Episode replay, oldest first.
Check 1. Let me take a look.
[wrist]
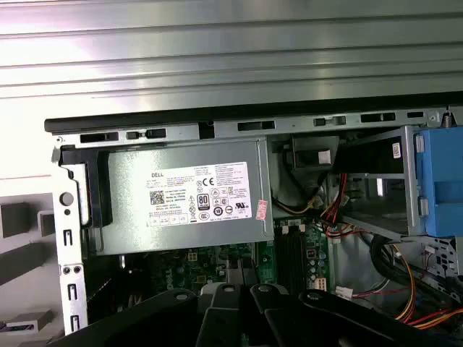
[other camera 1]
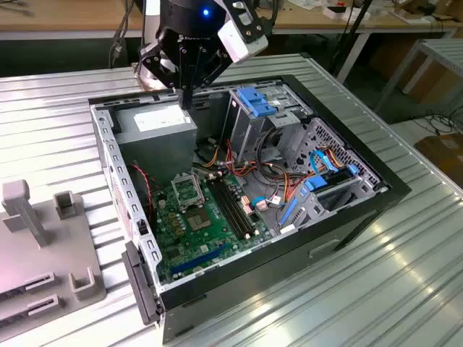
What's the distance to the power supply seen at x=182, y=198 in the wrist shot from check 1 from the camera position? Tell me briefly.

About 8.4 inches.

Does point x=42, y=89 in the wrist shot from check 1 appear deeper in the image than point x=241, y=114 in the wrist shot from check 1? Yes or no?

Yes

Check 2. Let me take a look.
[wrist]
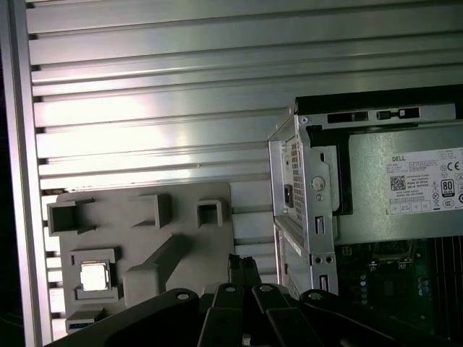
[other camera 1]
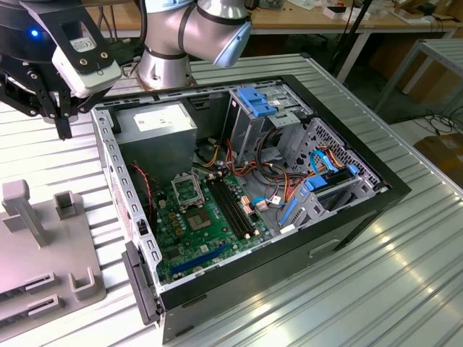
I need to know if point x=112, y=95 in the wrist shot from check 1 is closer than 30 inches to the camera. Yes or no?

Yes

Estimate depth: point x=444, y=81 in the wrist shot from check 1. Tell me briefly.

Looks like 14.9 inches.

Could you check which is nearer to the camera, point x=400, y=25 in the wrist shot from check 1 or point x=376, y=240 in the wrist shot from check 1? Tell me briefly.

Should be point x=376, y=240 in the wrist shot from check 1.

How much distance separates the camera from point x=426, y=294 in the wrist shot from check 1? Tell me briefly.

It's about 12.7 inches away.

